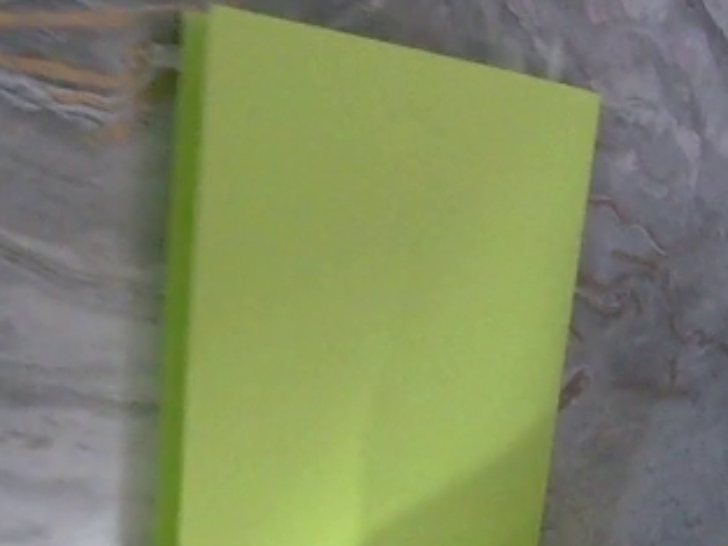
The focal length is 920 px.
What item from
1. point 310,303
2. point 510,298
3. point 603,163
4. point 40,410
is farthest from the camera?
point 603,163

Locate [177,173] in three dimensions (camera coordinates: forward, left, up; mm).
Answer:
(125, 25, 13)

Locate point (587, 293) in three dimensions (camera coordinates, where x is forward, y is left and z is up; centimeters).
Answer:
(20.1, -4.9, -0.5)

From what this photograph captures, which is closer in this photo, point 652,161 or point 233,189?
point 233,189

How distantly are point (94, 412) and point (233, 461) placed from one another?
2.3 cm

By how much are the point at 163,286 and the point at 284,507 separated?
0.136ft

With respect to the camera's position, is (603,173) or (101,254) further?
(603,173)

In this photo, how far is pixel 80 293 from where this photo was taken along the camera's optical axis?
11.8cm

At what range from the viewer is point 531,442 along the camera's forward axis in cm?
18.8

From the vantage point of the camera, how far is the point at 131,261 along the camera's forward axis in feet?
0.40

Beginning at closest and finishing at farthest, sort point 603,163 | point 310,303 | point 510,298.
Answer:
1. point 310,303
2. point 510,298
3. point 603,163

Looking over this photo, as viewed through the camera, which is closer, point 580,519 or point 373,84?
point 373,84

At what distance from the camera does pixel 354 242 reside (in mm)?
146

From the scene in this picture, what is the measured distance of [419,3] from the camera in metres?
0.15

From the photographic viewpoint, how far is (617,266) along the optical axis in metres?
0.21

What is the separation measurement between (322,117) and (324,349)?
36 mm

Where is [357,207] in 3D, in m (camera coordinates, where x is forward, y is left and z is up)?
(0.145, 0.001, 0.010)

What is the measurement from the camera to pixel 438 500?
169 mm

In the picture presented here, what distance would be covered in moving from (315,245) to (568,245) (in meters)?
0.07

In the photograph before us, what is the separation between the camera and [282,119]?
0.13 m

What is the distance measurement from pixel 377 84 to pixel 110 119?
0.147ft

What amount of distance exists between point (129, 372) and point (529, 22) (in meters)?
0.10

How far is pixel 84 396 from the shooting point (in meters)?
0.12
